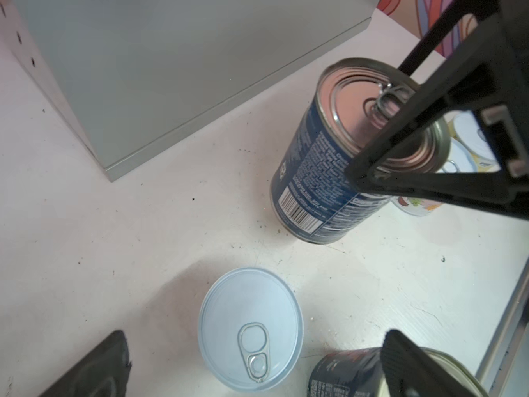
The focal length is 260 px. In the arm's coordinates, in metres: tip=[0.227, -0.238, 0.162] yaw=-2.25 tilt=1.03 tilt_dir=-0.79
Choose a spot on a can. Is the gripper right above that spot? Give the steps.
Can: pixel (363, 89)
Spot straight below the gripper: (229, 359)
Error right in the picture ≈ 0.069 m
Error up in the picture ≈ 0.133 m
Picture right, in the arm's axes = (cos(yaw), sin(yaw)) = (cos(-2.25), sin(-2.25)) = (-0.628, -0.778)
Picture up, in the arm's axes = (-sin(yaw), cos(yaw)) = (0.778, -0.628)
Move = error right × picture right + error up × picture up = 0.069 × (-0.628, -0.778) + 0.133 × (0.778, -0.628) = (0.060, -0.137) m
Target = tip + move = (0.227, -0.238) + (0.060, -0.137) = (0.287, -0.375) m
Distance to move = √(0.060² + (-0.137)²) = 0.150 m
Lined up (within 0.02 m)? 0.150 ≥ 0.02, so no
